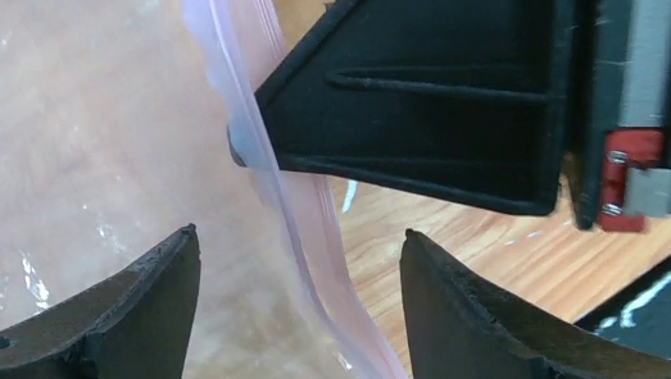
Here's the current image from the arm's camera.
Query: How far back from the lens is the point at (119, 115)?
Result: Somewhere near 21.6cm.
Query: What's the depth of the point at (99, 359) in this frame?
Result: I'd estimate 7.3cm.
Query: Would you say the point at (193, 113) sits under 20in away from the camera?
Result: Yes
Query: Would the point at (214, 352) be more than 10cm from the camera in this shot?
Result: Yes
